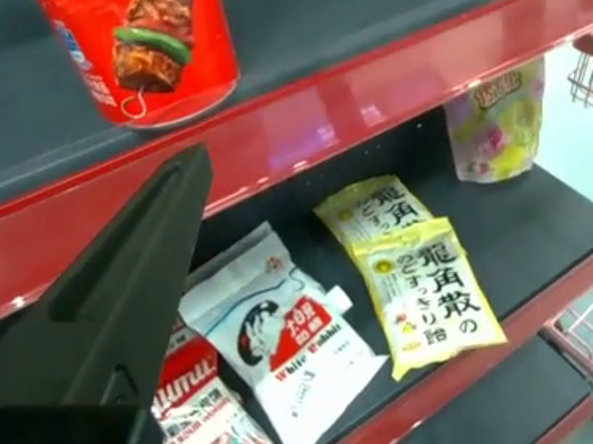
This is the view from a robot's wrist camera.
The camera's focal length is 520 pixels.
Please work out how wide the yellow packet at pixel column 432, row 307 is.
~12.6 cm
